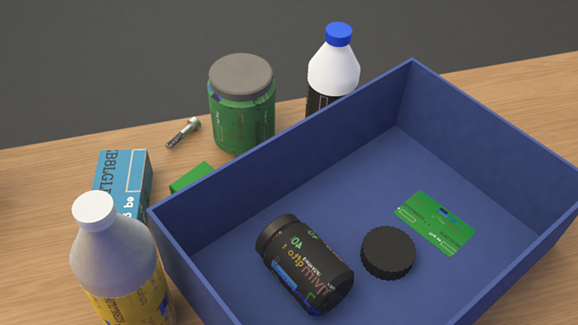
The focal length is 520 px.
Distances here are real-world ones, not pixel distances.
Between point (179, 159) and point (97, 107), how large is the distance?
110.5cm

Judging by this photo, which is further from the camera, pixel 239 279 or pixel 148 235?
pixel 239 279

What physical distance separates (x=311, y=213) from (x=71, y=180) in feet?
1.022

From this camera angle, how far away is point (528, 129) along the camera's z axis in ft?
2.476

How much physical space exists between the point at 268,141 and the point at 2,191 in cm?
35.5

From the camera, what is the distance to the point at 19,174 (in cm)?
67.7

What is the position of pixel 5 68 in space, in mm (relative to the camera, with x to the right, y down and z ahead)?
(-972, -322, 1797)

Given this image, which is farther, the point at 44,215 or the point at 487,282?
the point at 44,215

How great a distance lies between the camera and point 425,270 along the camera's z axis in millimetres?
599

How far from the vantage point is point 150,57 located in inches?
73.16

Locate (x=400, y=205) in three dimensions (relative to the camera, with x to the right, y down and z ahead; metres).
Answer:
(0.140, 0.054, 0.658)

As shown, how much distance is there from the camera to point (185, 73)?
5.928 ft

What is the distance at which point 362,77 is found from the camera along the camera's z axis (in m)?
1.816

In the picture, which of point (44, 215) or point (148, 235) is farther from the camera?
point (44, 215)

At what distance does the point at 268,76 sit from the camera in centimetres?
64.1

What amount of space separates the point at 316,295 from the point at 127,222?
200 millimetres

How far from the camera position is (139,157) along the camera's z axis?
0.640 meters

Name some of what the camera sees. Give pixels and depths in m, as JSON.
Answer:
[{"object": "jar", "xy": [241, 102], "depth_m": 0.632}, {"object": "bolt", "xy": [190, 127], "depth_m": 0.721}, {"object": "card", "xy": [435, 223], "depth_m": 0.640}]
